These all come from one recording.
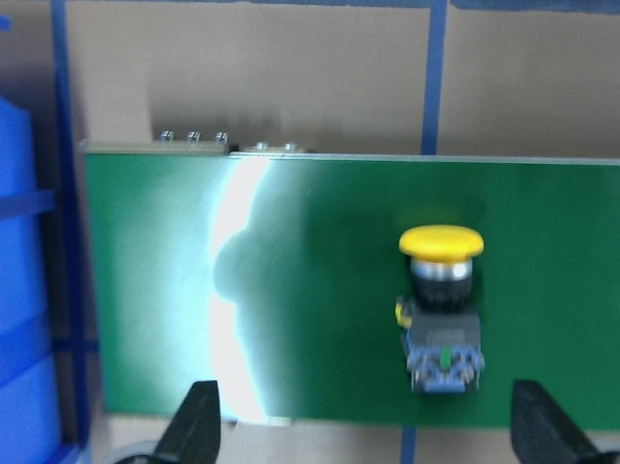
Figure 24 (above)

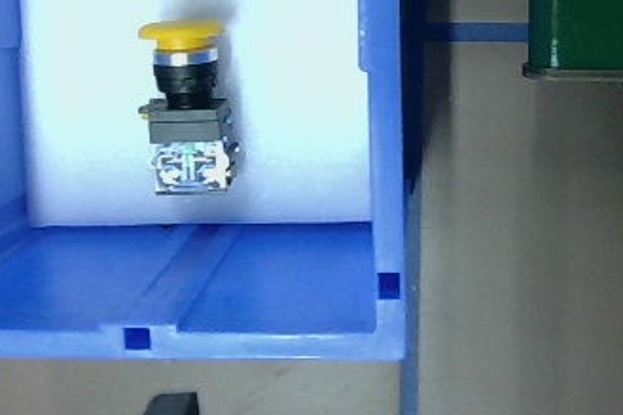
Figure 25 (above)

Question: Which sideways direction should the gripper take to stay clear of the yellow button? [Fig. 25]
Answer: right

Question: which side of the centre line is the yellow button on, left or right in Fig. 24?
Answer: right

